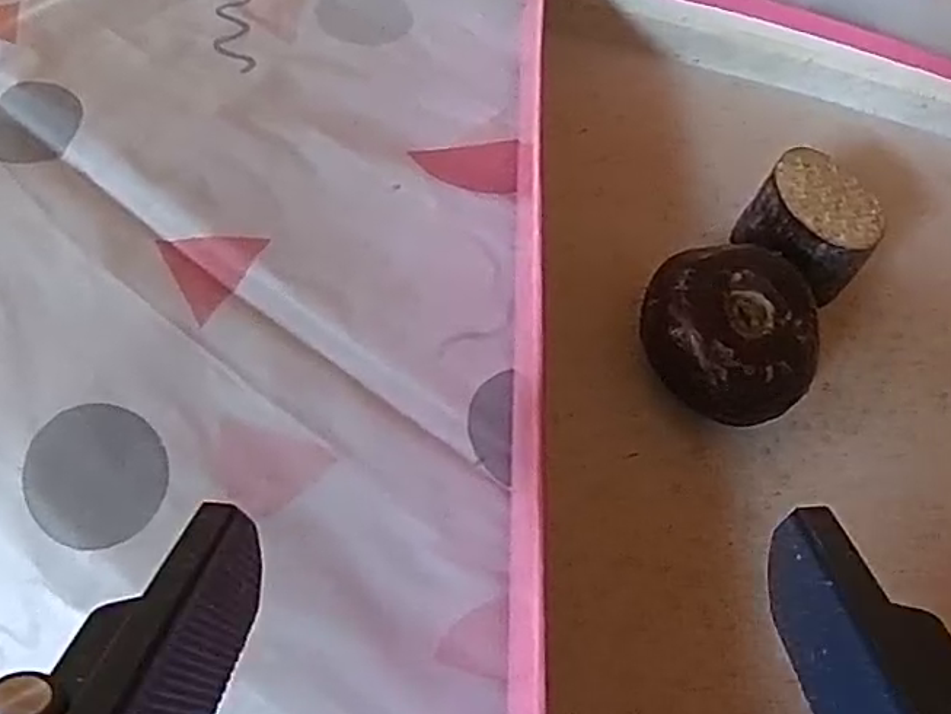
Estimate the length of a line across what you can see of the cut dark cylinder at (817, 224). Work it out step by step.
True size ≈ 3.3 cm
Endpoints: (761, 184), (865, 260)
Size in pixels = √((865 − 761)² + (260 − 184)²) = 129 px
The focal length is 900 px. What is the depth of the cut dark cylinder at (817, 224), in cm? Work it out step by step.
Distance = focal length × true size / size in pixels = 900 × 3.3 / 129 = 23.0 cm
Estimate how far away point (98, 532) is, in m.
0.154
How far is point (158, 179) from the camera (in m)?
0.207
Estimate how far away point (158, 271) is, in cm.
19.1
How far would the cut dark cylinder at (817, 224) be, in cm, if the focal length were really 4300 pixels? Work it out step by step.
Distance = focal length × true size / size in pixels = 4300 × 3.3 / 129 = 110.0 cm
